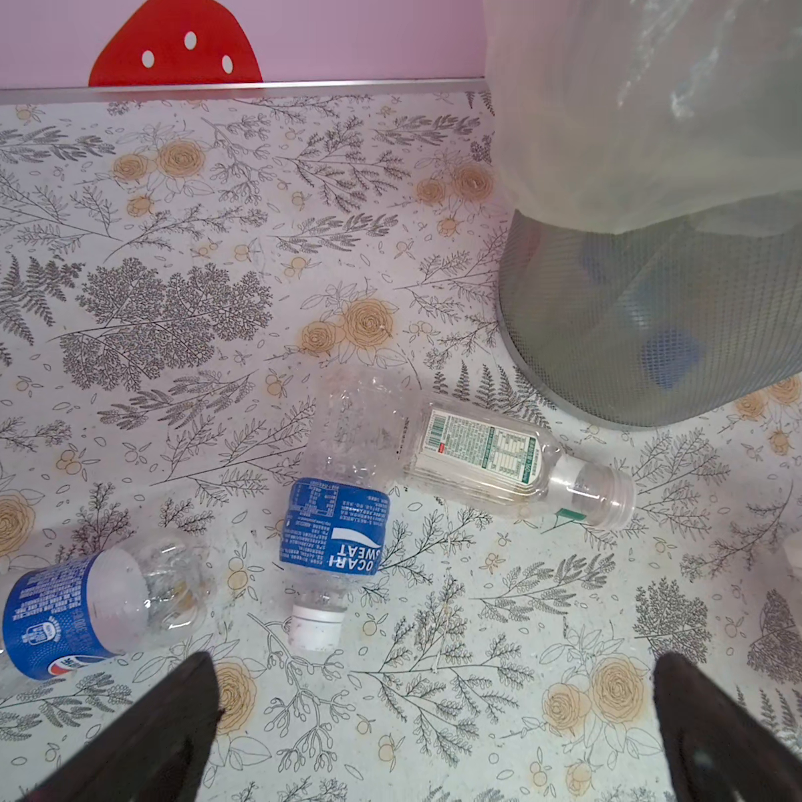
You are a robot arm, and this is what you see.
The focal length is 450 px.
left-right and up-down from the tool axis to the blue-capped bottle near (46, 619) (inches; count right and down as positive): (-8.1, 4.2)
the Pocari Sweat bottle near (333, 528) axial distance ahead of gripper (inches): 5.7
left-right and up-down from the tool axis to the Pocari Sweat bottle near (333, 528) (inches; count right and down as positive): (-2.3, 3.1)
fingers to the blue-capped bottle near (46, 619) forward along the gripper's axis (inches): 4.3
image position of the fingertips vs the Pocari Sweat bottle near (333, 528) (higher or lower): lower
